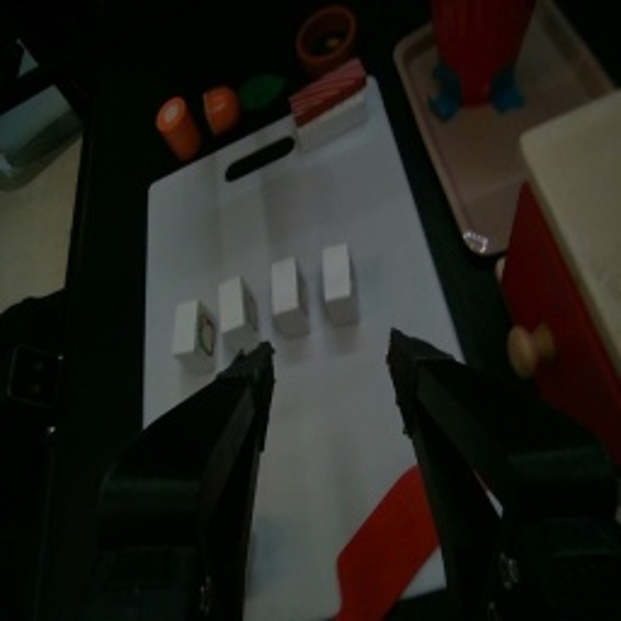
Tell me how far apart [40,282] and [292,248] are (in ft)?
2.764

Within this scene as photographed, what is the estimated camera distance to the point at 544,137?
8.19 inches

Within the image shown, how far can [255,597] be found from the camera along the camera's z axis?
265 mm

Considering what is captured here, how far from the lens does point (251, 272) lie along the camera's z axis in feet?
1.205

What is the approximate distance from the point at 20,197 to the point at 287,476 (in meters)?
1.146

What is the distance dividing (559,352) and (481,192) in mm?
147

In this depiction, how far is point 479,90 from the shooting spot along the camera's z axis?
350mm

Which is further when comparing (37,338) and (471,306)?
(37,338)

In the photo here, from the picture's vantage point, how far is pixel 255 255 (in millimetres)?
374

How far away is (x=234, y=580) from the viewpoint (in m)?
0.099

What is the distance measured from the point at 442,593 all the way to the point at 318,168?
0.296m

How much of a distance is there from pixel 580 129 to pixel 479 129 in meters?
0.160

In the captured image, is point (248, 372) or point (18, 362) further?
point (18, 362)

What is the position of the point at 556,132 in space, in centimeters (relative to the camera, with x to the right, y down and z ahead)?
(13.5, -7.4, 20.7)

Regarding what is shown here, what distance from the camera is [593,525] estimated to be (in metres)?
0.071

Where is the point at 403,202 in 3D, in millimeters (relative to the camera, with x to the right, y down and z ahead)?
(85, -74, 348)

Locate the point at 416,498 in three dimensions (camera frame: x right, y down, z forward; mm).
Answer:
(72, 96, 259)

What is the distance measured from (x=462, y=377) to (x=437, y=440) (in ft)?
0.075

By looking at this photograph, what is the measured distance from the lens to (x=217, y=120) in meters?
0.423

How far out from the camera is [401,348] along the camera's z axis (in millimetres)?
128

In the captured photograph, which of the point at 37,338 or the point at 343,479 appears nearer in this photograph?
the point at 343,479

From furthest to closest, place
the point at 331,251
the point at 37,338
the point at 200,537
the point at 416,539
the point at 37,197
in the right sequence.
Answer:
the point at 37,197, the point at 37,338, the point at 331,251, the point at 416,539, the point at 200,537

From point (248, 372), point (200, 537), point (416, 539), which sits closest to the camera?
point (200, 537)
